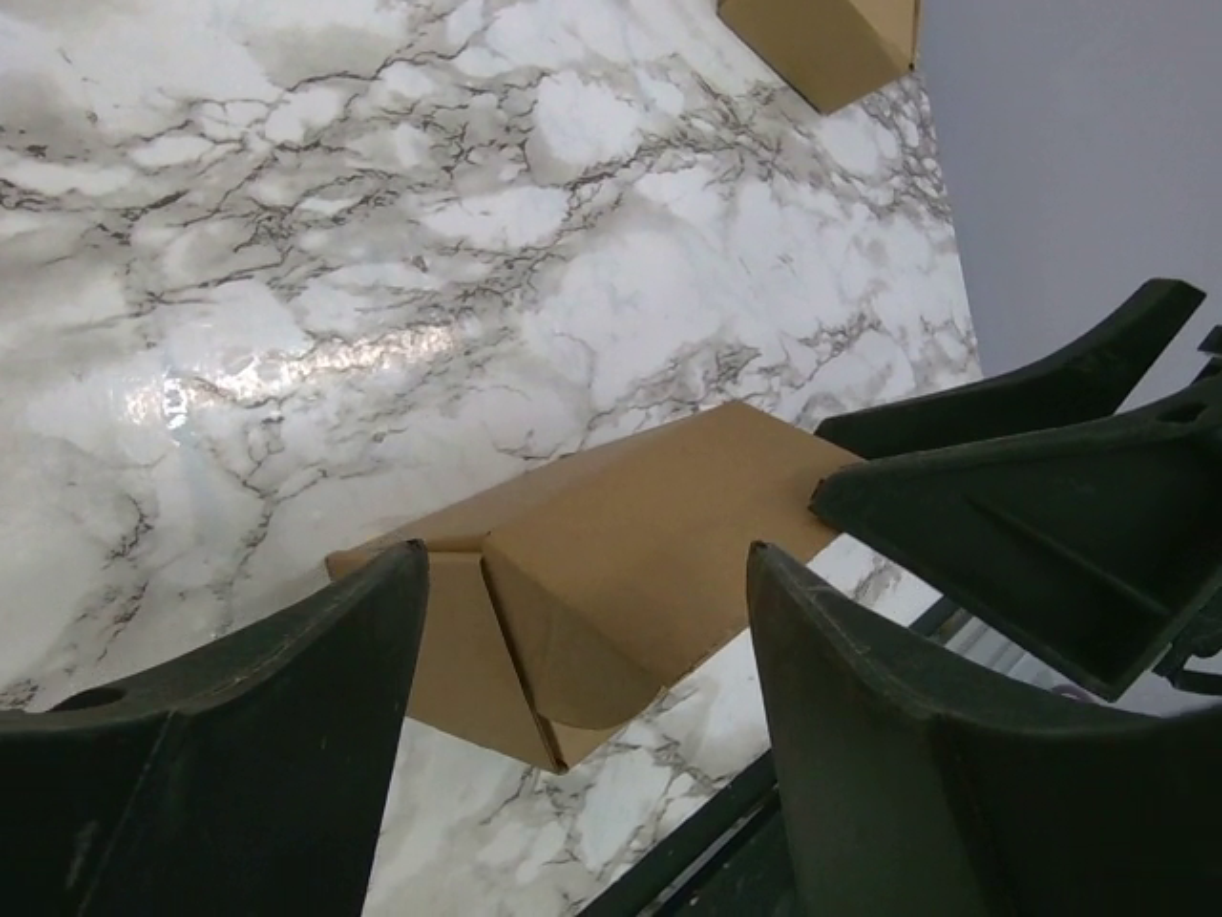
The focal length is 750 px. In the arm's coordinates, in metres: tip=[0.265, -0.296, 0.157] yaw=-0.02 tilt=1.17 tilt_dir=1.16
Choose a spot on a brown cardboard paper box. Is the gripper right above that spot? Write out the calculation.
Brown cardboard paper box: at (587, 577)
Spot straight below the gripper: (490, 564)
Gap right in the picture ≈ 0.015 m
Gap up in the picture ≈ -0.004 m
Picture right, in the arm's axes = (cos(yaw), sin(yaw)) = (cos(-0.02), sin(-0.02)) = (1.000, -0.020)
Picture up, in the arm's axes = (-sin(yaw), cos(yaw)) = (0.020, 1.000)
Move = gap right × picture right + gap up × picture up = 0.015 × (1.000, -0.020) + (-0.004) × (0.020, 1.000) = (0.015, -0.004) m
New position = tip + move = (0.265, -0.296) + (0.015, -0.004) = (0.280, -0.300) m
Length of the move = √(0.015² + (-0.004)²) = 0.016 m
Lined up (within 0.02 m)? 0.016 < 0.02, so yes
